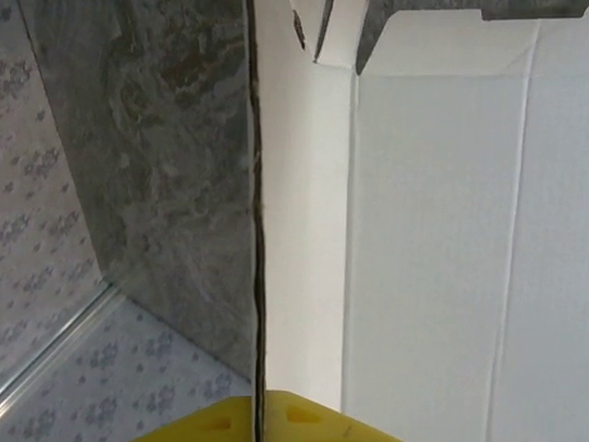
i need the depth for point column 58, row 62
approx. 45.6 cm
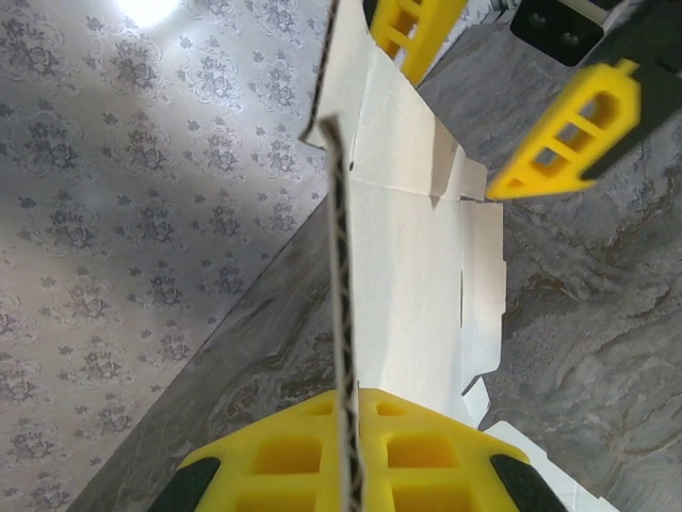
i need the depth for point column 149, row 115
approx. 45.4 cm
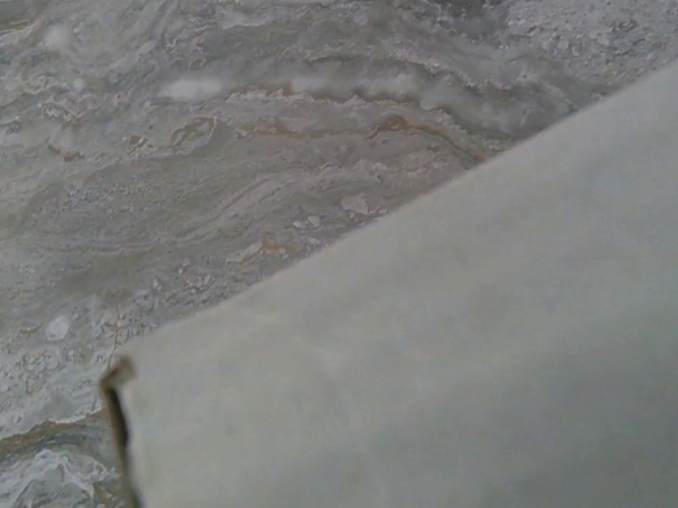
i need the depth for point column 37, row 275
approx. 21.5 cm
